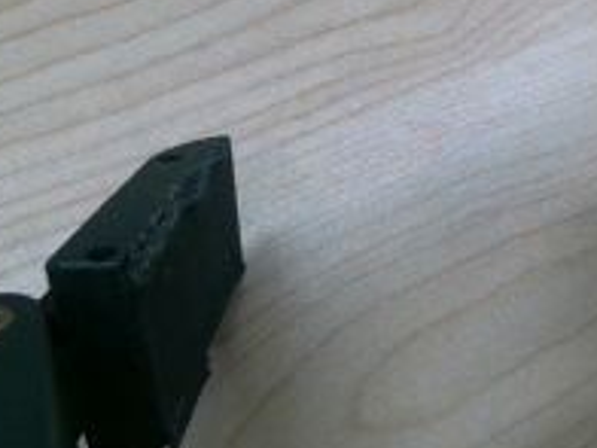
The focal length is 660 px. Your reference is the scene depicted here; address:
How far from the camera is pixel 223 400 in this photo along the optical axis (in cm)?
10.1

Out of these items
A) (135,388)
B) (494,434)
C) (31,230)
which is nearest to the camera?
(135,388)

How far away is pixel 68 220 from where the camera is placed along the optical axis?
116 millimetres

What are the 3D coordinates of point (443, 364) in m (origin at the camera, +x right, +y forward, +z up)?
(0.022, 0.098, -0.021)

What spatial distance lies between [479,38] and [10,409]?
0.322ft

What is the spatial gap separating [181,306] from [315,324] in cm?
3.1

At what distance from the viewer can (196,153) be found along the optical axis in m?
0.089

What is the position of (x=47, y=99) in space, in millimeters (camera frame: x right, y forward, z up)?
(-44, 127, 23)

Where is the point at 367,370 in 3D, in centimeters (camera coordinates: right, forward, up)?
(1.1, 9.9, -2.2)

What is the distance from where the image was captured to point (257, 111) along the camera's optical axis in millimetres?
120

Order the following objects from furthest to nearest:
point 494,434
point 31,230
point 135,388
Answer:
point 31,230
point 494,434
point 135,388

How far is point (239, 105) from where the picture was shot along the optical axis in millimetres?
121

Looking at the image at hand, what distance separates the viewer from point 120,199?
7.9 cm

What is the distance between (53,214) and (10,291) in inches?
0.54

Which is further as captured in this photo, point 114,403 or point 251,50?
point 251,50

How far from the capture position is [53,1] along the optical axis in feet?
0.447

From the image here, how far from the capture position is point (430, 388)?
97 millimetres

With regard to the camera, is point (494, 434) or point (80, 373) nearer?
point (80, 373)

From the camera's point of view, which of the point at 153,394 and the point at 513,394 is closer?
the point at 153,394

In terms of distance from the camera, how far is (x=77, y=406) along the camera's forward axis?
0.071 m

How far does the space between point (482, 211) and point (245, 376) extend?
0.046m

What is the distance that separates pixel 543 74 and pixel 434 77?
2.0 cm
